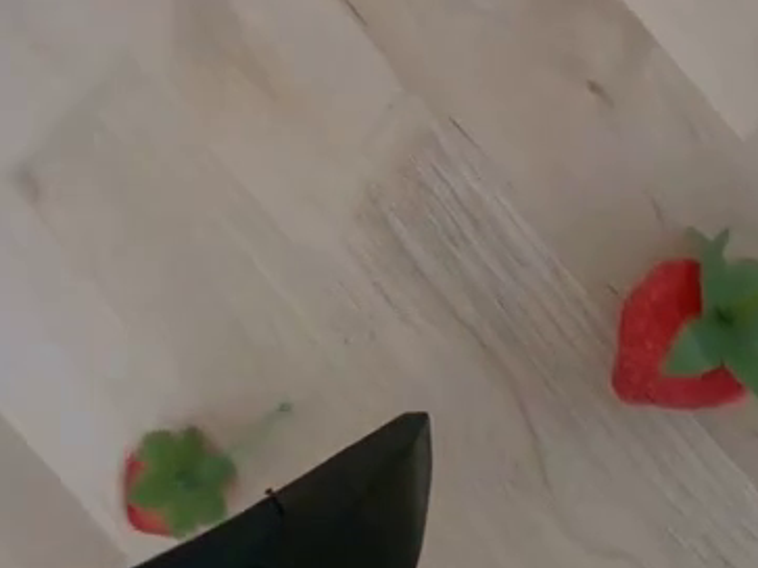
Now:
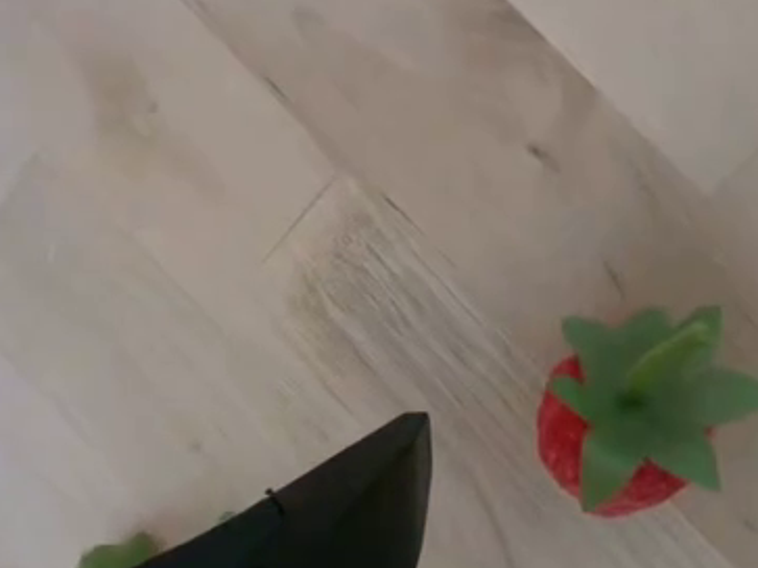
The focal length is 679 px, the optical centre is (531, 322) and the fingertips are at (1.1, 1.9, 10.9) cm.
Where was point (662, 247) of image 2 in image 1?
[700, 181]
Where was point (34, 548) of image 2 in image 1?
[80, 437]
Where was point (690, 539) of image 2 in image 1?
[705, 447]
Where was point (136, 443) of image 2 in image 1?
[192, 340]
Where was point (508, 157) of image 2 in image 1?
[569, 92]
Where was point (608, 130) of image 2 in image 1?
[661, 73]
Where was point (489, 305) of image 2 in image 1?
[541, 225]
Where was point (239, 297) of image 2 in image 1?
[304, 206]
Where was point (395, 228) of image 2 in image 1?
[460, 150]
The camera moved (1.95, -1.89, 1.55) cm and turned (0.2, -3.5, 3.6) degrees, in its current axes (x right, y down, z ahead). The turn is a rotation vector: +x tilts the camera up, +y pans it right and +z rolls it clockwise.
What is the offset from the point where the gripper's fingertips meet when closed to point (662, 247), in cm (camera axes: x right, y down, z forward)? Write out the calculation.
Same point in image 1: (700, 181)
Lens distortion: small
With the camera's turn undone = (700, 181) rotated by (-0.2, 3.5, -3.6) degrees = (735, 169)
Parallax in y = 169 - 247 = -78 px
Pixels from centre = 169 - 322 = -153 px
Depth = (focal length * move down - pixels from centre * move ahead) / parallax = (679 * (-1.89) - (-153) * 1.55) / (-78) = (-1283.31 - (-237.15)) / (-78) = -1046.16 / (-78) = 13.4 cm
Right of the camera = (x - centre x) * depth / focal length = (662 - 531) * 13.4 / 679 = 2.6 cm
Down from the camera = (y - centre y) * depth / focal length = (247 - 322) * 13.4 / 679 = -1.5 cm
From the fingertips = (right, down, depth) - fingertips = (2.6, -1.5, 13.4) - (1.1, 1.9, 10.9) = (1.5, -3.4, 2.5) cm
Is that point where the fingertips would close? no
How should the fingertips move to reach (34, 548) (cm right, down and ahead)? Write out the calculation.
Same point in image 1: (80, 437)
Lens distortion: small
With the camera's turn undone = (80, 437) rotated by (-0.2, 3.5, -3.6) degrees = (145, 461)
Parallax in x = 145 - 34 = 111 px
Pixels from centre = 145 - 531 = -386 px
Depth = (focal length * move right - pixels from centre * move ahead) / parallax = (679 * 1.95 - (-386) * 1.55) / 111 = (1324.05 - (-598.3)) / 111 = 1922.35 / 111 = 17.3 cm
Right of the camera = (x - centre x) * depth / focal length = (34 - 531) * 17.3 / 679 = -12.7 cm
Down from the camera = (y - centre y) * depth / focal length = (548 - 322) * 17.3 / 679 = 5.8 cm
From the fingertips = (right, down, depth) - fingertips = (-12.7, 5.8, 17.3) - (1.1, 1.9, 10.9) = (-13.8, 3.9, 6.4) cm
Is that point where the fingertips would close? no
